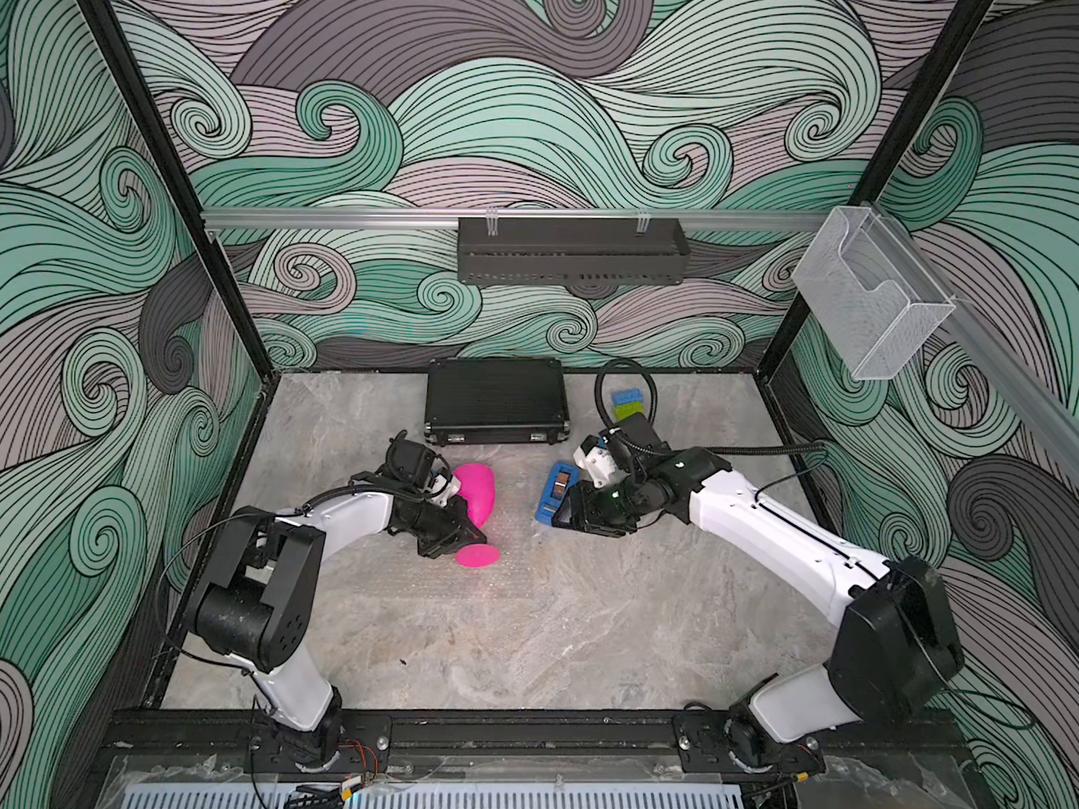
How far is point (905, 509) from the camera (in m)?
0.87
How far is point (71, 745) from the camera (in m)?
0.70
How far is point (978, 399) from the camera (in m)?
0.74
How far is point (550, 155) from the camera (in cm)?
90.2
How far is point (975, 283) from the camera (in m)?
0.74
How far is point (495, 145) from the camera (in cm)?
88.6
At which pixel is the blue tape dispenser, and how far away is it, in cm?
(563, 476), 99.6 cm
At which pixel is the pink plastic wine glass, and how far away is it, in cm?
(477, 482), 93.4 cm
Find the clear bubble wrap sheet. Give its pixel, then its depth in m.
(397, 585), 0.896 m
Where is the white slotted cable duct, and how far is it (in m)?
(372, 802), 0.711 m
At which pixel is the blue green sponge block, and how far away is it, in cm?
(626, 404), 115.2 cm
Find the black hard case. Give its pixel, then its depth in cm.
(518, 387), 116.9 cm
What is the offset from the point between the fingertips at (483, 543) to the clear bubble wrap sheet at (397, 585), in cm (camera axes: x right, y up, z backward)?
-14.7, -7.3, -0.5
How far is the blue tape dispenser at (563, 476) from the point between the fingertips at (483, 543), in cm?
21.0
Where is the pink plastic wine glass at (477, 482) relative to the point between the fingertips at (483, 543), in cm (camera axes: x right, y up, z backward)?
-1.1, 9.7, -4.3
